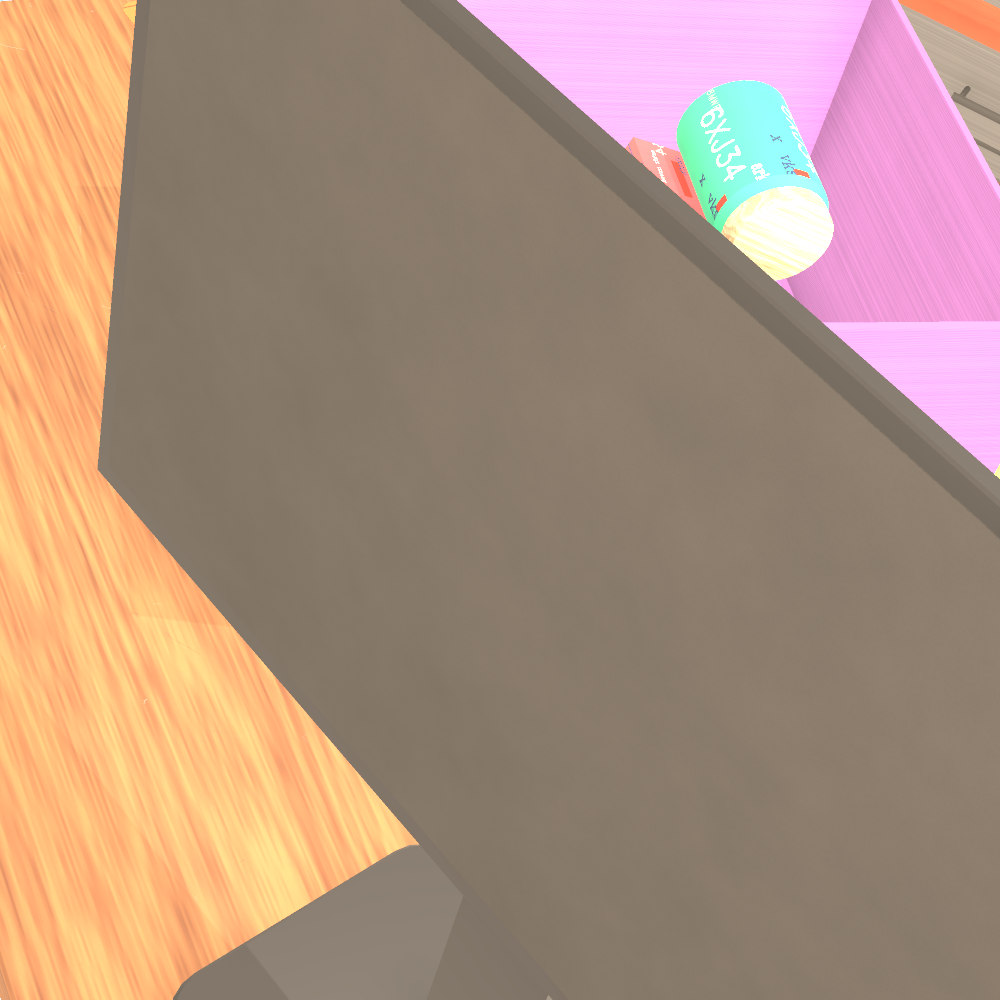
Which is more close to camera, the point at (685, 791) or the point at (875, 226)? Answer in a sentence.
Of the point at (685, 791) and the point at (875, 226), the camera is closer to the point at (685, 791).
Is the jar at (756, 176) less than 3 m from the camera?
Yep
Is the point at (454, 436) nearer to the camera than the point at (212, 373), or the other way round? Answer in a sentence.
Weighing the point at (212, 373) against the point at (454, 436) for camera distance, the nearer is the point at (454, 436).
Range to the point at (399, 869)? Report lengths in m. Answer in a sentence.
The camera is separated from the point at (399, 869) by 1.013 m.
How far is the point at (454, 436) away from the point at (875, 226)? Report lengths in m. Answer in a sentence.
From the point at (454, 436) to the point at (875, 226) it is 0.608 m.
